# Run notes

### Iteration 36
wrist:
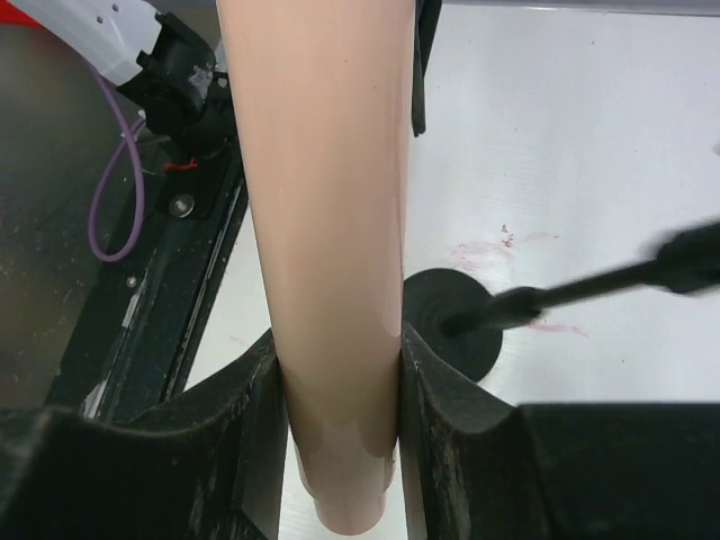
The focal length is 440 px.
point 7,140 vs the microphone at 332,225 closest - the microphone at 332,225
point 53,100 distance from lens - 60 cm
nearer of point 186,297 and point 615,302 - point 615,302
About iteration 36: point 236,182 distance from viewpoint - 52 cm
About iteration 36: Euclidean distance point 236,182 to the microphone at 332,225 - 47 cm

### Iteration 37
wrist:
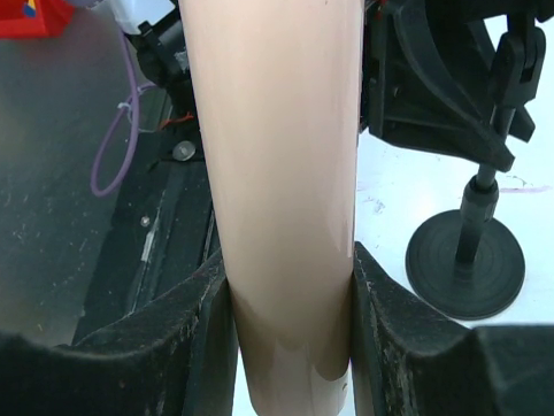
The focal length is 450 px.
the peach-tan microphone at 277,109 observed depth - 8 cm
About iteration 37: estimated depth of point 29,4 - 78 cm

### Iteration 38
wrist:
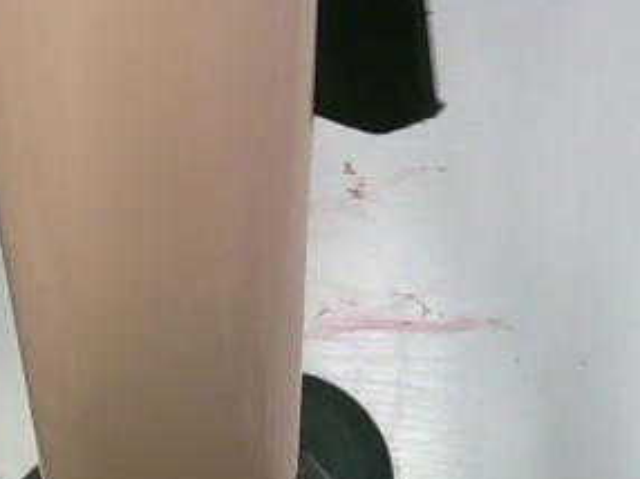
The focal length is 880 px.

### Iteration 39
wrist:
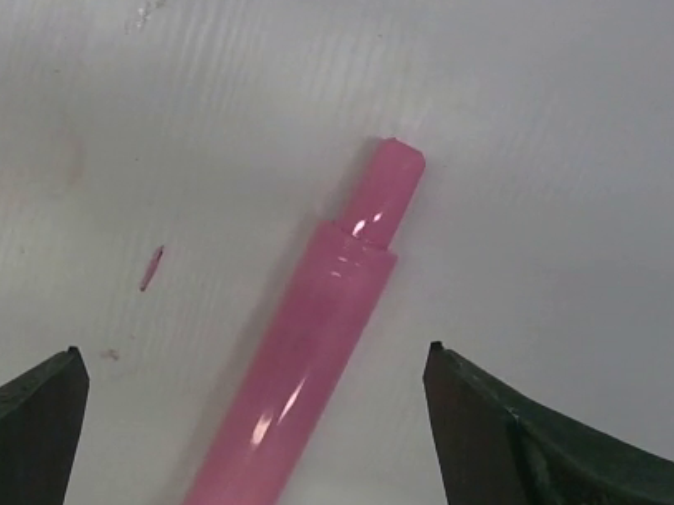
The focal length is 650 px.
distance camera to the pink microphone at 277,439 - 23 cm
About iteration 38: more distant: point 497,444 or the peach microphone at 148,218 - point 497,444
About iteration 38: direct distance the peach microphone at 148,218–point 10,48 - 2 cm
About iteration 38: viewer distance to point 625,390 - 43 cm
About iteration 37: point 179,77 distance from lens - 53 cm
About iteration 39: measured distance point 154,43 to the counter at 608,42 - 16 cm
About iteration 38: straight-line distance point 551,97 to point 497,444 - 20 cm
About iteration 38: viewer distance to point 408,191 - 49 cm
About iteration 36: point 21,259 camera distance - 52 cm
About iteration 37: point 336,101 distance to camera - 8 cm
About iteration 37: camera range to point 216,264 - 12 cm
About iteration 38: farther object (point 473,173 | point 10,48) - point 473,173
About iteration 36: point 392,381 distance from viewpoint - 11 cm
